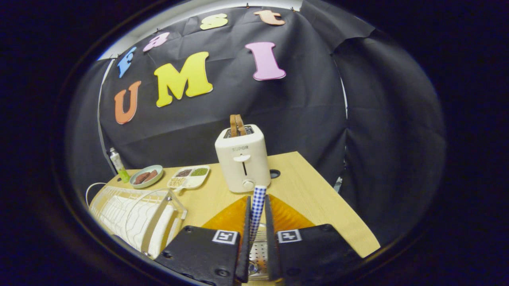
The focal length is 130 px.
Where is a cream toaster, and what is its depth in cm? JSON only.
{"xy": [241, 150], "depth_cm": 28.7}
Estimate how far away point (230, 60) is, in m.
0.499
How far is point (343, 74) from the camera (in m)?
0.489
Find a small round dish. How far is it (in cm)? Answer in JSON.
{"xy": [156, 167], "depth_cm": 52.1}
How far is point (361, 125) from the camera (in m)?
0.503
